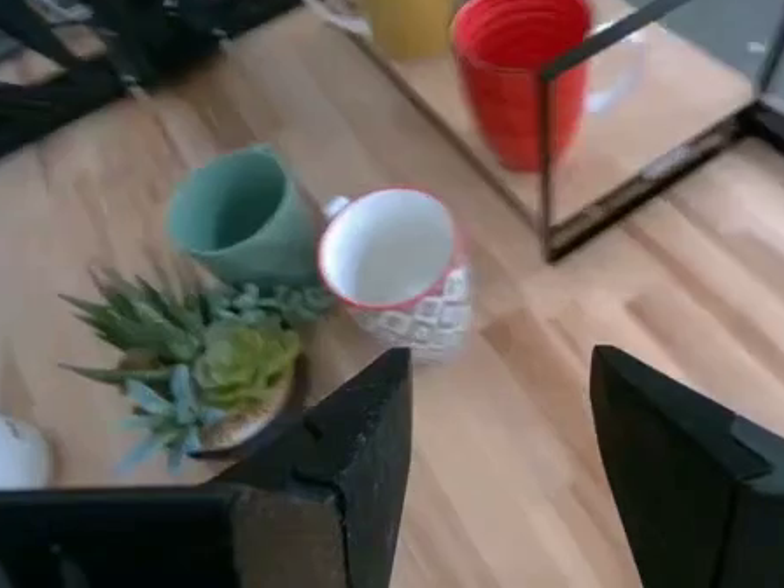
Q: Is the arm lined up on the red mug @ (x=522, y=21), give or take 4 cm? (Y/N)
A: N
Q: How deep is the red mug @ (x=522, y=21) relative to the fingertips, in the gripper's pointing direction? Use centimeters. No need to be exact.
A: 31 cm
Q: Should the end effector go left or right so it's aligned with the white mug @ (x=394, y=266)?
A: Left
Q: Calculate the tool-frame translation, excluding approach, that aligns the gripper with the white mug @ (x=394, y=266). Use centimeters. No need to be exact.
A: Left: 5 cm, down: 7 cm
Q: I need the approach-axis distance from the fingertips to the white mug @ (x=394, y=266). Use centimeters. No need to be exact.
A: 26 cm
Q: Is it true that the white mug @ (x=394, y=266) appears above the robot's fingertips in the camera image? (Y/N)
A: Y
